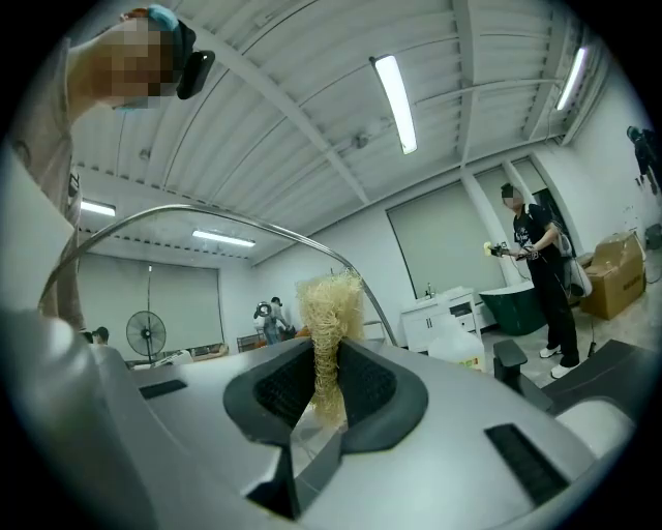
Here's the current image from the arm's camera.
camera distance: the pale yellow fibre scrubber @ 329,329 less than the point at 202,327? Yes.
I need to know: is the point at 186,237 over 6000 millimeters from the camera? No.
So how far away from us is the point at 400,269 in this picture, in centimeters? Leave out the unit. 259.4
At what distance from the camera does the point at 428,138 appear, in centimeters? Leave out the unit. 172.3
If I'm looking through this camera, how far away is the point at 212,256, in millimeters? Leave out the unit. 3652
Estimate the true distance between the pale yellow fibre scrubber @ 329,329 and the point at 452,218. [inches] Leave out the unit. 124.9
